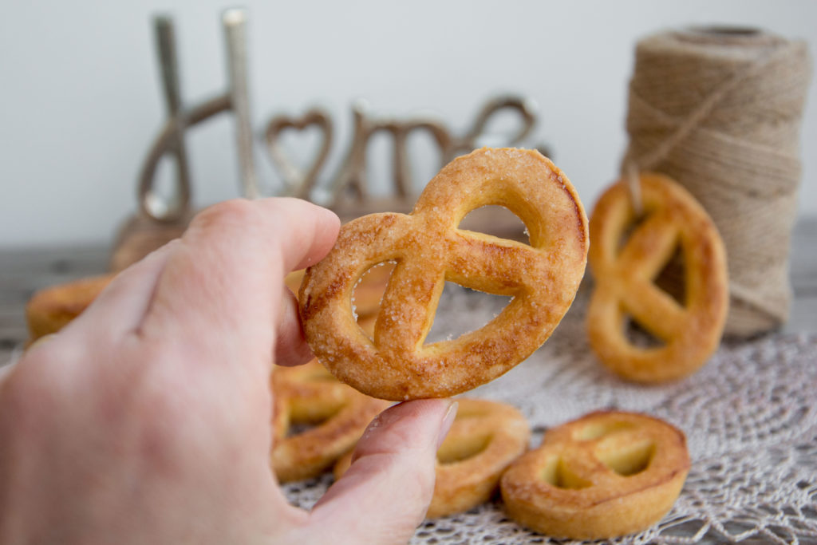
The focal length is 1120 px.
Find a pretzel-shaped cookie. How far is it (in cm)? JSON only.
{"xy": [455, 263], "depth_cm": 26.1}
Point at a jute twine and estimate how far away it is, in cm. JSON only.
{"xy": [727, 148], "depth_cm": 41.5}
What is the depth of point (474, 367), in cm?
26.1
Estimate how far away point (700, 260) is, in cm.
40.7
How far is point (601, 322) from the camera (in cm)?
41.8
